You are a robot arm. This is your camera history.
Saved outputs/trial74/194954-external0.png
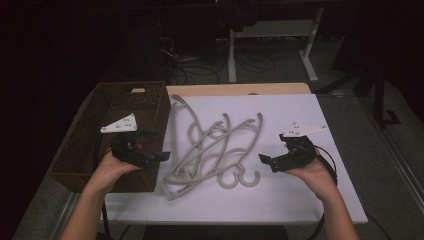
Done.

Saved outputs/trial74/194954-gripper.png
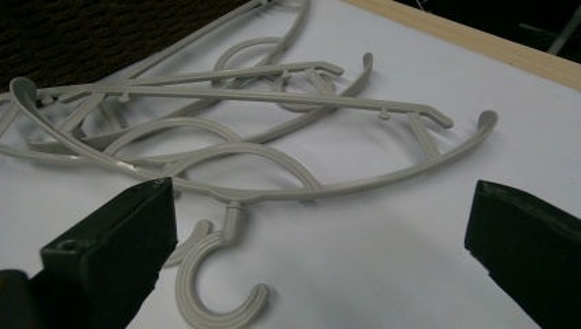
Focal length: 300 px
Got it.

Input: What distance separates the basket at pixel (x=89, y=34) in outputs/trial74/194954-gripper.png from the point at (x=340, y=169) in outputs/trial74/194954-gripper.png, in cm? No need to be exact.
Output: approximately 29 cm
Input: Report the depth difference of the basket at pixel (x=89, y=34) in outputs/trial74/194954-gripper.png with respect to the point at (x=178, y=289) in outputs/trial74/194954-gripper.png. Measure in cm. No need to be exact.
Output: approximately 11 cm
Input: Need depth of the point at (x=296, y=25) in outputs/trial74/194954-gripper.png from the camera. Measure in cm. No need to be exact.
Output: approximately 39 cm
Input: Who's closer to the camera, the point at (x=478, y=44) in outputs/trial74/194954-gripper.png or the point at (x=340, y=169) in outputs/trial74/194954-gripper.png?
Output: the point at (x=340, y=169) in outputs/trial74/194954-gripper.png
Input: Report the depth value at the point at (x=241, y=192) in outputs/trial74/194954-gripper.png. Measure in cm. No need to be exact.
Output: approximately 22 cm
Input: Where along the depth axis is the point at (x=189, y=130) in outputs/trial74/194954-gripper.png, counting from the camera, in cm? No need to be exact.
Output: approximately 29 cm
